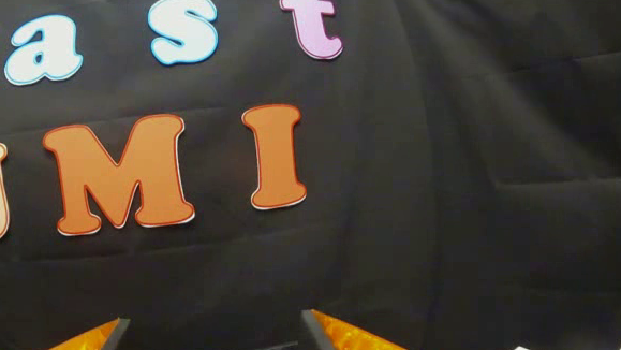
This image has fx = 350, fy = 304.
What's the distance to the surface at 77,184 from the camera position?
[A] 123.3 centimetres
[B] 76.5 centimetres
B
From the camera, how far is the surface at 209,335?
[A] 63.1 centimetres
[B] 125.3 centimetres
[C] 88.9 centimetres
C
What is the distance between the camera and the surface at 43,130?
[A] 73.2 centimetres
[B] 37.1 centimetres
A
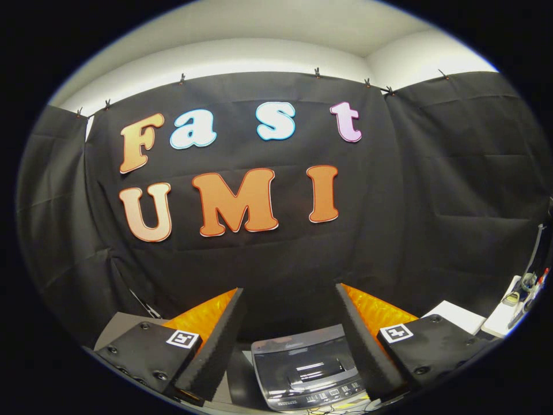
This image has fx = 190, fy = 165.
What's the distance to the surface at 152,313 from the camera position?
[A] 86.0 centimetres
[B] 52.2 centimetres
A
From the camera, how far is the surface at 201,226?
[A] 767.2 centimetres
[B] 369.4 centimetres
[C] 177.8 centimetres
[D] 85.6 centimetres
D
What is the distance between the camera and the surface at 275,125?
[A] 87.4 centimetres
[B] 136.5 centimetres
A
